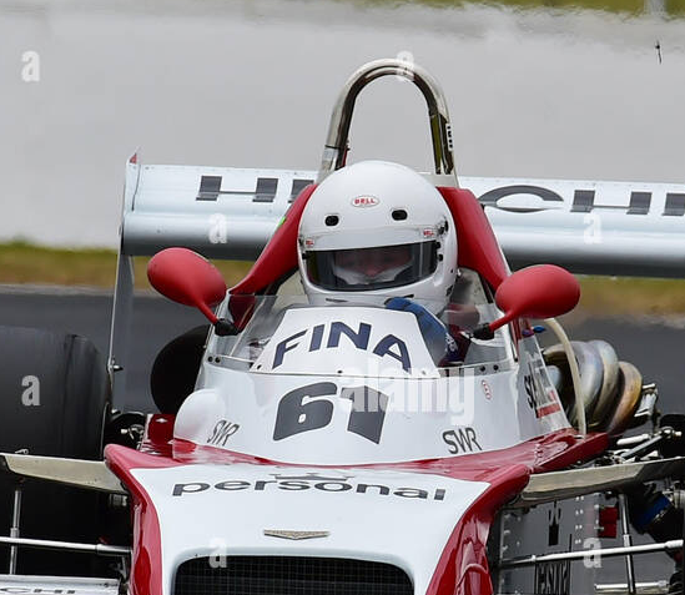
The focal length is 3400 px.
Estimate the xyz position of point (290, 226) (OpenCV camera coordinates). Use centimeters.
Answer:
(-15, -21, 991)

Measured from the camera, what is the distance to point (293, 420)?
9.23 metres

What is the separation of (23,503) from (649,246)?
7.12 feet

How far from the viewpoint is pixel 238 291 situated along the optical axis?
10.0m

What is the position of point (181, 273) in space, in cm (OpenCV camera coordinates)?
(-46, -7, 978)

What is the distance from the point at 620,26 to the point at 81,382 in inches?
418

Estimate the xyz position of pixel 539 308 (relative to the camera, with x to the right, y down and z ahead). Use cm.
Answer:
(56, 3, 962)

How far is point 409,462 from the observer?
9159 mm

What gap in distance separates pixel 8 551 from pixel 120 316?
41.9 inches

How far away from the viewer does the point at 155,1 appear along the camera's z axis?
20.9 m

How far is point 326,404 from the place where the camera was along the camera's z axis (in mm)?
9249

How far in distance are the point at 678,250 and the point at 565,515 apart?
1.10m

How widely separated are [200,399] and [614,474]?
1180mm

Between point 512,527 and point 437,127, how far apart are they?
6.06ft

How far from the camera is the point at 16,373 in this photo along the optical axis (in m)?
9.96

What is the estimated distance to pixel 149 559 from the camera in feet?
27.7

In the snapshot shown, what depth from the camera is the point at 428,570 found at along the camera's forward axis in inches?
328

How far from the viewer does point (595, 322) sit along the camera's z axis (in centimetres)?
1888
